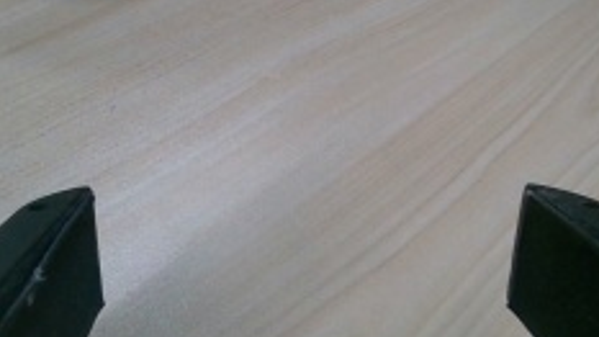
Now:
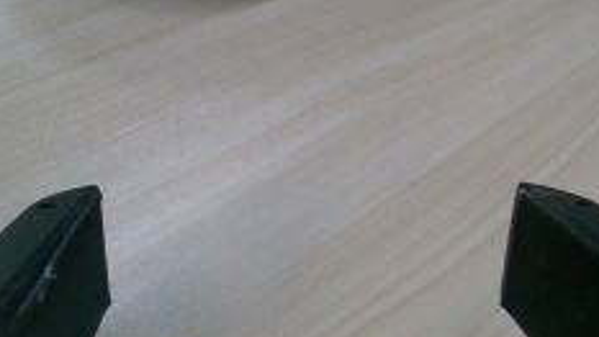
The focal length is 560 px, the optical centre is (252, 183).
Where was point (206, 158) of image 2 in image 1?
[143, 145]
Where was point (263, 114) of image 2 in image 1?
[204, 96]
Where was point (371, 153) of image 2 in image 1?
[320, 129]
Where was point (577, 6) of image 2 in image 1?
out of view
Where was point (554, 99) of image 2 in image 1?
[513, 62]
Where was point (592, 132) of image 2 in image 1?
[554, 94]
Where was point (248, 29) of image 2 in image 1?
[186, 8]
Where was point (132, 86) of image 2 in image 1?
[62, 75]
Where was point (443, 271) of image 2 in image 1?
[398, 247]
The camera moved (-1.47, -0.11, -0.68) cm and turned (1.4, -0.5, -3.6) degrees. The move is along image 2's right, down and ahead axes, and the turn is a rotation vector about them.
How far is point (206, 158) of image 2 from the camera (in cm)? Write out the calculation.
Same point in image 1: (143, 145)
Lens distortion: small
With the camera's turn undone = (143, 145) rotated by (-1.4, 0.5, 3.6) degrees = (150, 152)
Disparity in x = 150 - 206 = -56 px
Pixels from centre = 150 - 252 = -102 px
Depth = (focal length * move right - pixels from centre * move ahead) / disparity = (560 * (-1.47) - (-102) * (-0.68)) / (-56) = (-823.2 - 69.36) / (-56) = -892.56 / (-56) = 15.9 cm
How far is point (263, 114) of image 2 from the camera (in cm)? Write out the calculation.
Same point in image 1: (204, 96)
Lens distortion: small
With the camera's turn undone = (204, 96) rotated by (-1.4, 0.5, 3.6) degrees = (214, 107)
Disparity in x = 214 - 263 = -49 px
Pixels from centre = 214 - 252 = -38 px
Depth = (focal length * move right - pixels from centre * move ahead) / disparity = (560 * (-1.47) - (-38) * (-0.68)) / (-49) = (-823.2 - 25.84) / (-49) = -849.04 / (-49) = 17.3 cm
